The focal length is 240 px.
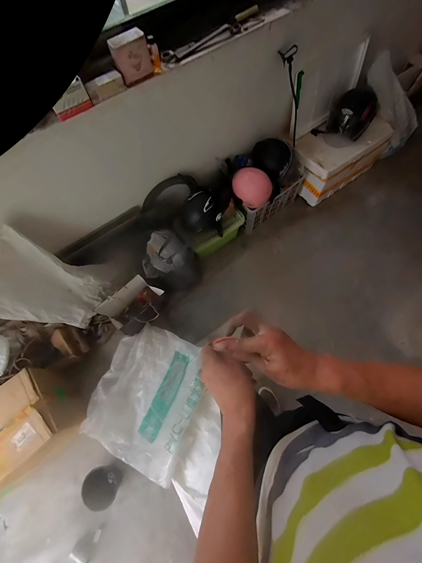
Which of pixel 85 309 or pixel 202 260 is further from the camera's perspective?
pixel 202 260

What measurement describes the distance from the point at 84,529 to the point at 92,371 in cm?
70.7

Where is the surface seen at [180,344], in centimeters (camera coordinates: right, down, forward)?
(-16.9, 34.8, 135.0)

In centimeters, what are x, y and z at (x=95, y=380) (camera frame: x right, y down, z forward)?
(-64.9, 55.8, 137.8)

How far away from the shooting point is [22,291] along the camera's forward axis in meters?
1.042

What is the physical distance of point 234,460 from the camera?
0.319m

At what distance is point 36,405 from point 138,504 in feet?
2.205

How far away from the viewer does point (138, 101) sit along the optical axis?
43.55 inches

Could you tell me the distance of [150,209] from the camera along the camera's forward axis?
1.362 metres

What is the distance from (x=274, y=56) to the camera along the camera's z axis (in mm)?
1154

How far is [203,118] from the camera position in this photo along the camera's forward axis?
4.202ft

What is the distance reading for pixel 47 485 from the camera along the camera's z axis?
1.163 m

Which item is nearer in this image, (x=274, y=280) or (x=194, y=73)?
(x=194, y=73)

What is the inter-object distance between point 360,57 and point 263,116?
61.0cm

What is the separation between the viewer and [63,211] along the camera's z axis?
1.206 metres

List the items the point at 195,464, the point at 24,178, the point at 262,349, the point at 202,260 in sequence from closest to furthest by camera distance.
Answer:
the point at 262,349 → the point at 24,178 → the point at 195,464 → the point at 202,260

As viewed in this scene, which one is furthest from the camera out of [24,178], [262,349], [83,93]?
[24,178]

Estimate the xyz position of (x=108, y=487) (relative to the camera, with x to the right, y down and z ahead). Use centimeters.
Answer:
(-48.0, 96.6, 114.7)

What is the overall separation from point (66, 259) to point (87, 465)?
1.075m

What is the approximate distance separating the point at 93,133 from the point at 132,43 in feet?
1.347

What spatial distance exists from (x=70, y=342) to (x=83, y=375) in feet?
0.648

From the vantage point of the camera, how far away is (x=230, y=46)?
3.363ft

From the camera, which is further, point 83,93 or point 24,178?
point 24,178
